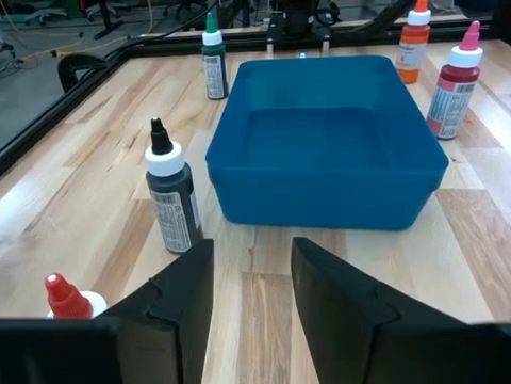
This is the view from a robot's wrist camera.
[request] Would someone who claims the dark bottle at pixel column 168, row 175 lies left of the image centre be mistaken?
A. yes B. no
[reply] B.
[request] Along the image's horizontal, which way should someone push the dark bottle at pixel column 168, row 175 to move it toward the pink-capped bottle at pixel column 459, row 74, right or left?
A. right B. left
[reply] A.
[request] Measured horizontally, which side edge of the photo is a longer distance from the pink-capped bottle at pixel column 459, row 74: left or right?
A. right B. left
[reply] B.
